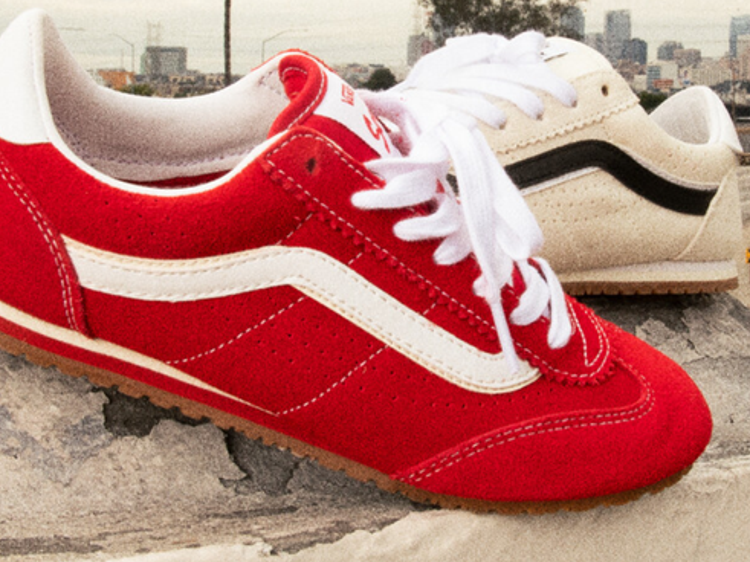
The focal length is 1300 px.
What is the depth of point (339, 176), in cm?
39.6
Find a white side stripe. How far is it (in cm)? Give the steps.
Location: (316, 287)
Edges: (66, 245), (536, 373)
Apparent span = √((536 - 66)² + (373 - 245)²) = 487 px
Real span ≈ 14.8 cm
Depth = focal length · real span / apparent span = 1300 · 14.8 / 487 = 39.5 cm
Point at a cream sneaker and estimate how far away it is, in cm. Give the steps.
Location: (598, 161)
Edges: (442, 46), (735, 261)
Apparent span = √((735 - 442)² + (261 - 46)²) = 363 px
Real span ≈ 17.8 cm
Depth = focal length · real span / apparent span = 1300 · 17.8 / 363 = 63.7 cm
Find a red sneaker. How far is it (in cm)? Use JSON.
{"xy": [297, 281], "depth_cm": 39.5}
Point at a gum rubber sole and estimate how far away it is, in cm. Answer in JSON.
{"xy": [258, 429], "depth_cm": 41.2}
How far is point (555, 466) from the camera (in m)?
0.390
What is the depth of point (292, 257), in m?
0.394
